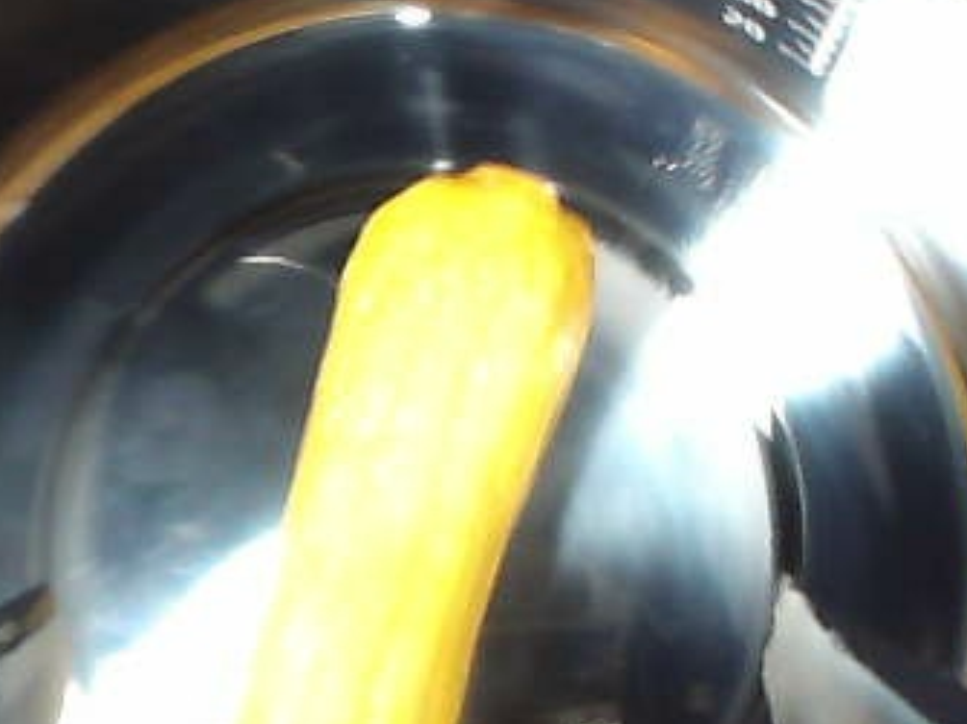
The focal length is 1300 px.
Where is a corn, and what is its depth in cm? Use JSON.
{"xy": [463, 312], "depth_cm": 19.4}
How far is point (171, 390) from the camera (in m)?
0.24
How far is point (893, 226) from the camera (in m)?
0.22
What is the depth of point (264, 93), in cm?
23.7
